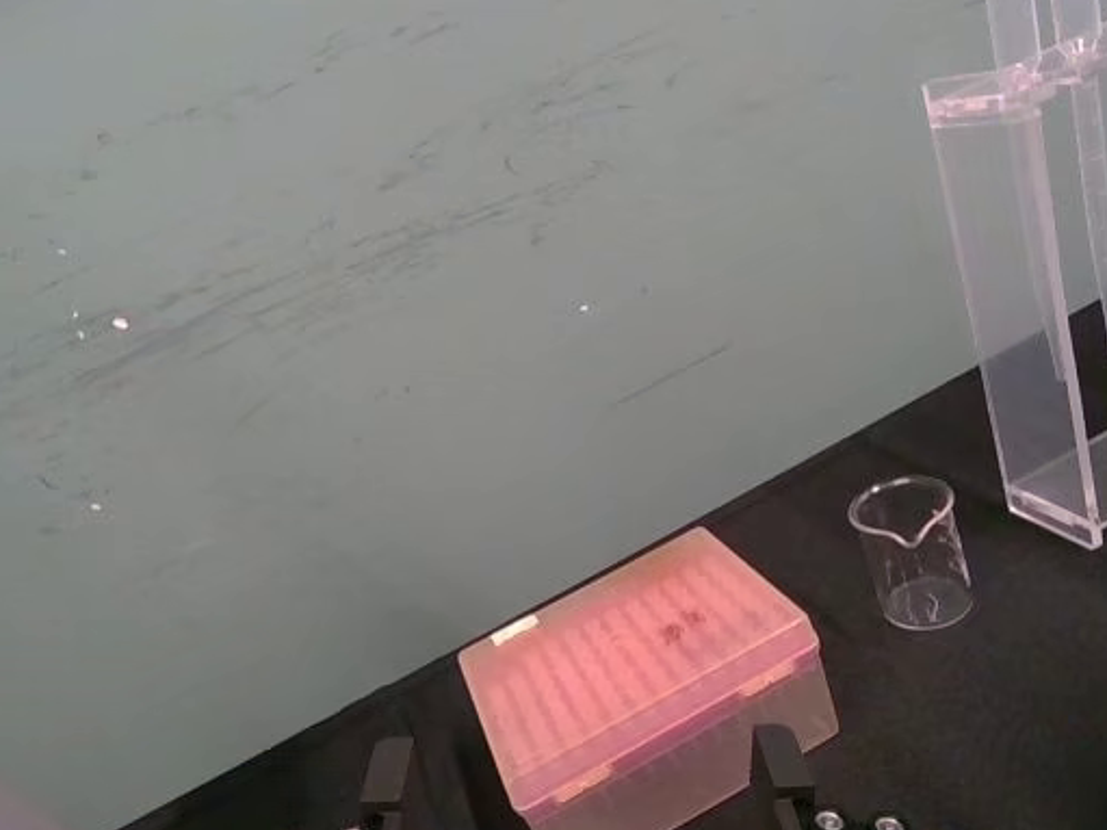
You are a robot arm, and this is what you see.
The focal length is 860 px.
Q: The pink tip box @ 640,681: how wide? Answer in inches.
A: Somewhere near 4.6 inches.
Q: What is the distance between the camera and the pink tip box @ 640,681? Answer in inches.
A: Around 11.9 inches.
